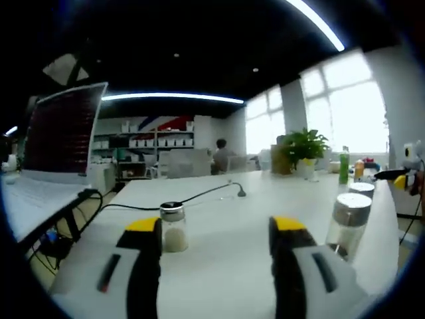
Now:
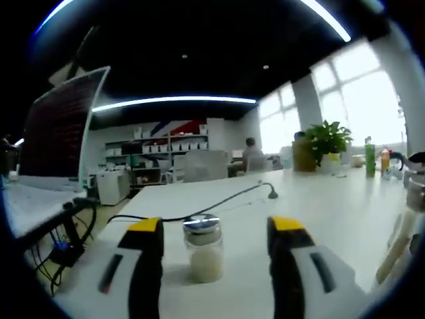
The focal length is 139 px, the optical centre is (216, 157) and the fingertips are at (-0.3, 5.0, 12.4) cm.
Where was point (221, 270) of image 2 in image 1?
[185, 243]
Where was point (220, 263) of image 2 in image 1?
[184, 236]
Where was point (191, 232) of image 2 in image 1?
[165, 212]
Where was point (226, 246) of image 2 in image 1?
[193, 230]
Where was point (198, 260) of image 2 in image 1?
[169, 233]
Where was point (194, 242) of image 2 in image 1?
[166, 219]
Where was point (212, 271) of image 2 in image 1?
[179, 243]
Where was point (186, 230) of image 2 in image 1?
[164, 211]
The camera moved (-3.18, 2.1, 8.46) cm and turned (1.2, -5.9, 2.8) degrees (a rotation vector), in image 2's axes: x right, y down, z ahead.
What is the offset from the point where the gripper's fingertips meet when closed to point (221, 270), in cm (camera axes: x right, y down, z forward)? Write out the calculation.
In image 1: (185, 243)
Lens distortion: too large to triangulate
Depth by eye ≈ 13.7 cm
Right of the camera ≈ 0.6 cm
Down from the camera ≈ 14.8 cm
From the fingertips = (right, down, depth) − fingertips = (0.6, 14.8, 13.7) − (-0.3, 5.0, 12.4) = (0.9, 9.8, 1.3) cm
Between the fingers? no
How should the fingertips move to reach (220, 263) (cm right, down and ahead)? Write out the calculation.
In image 1: (184, 236)
Lens distortion: too large to triangulate
Depth by eye ≈ 13.5 cm
Right of the camera ≈ 0.5 cm
Down from the camera ≈ 13.1 cm
From the fingertips = (right, down, depth) − fingertips = (0.5, 13.1, 13.5) − (-0.3, 5.0, 12.4) = (0.8, 8.1, 1.1) cm
Between the fingers? no
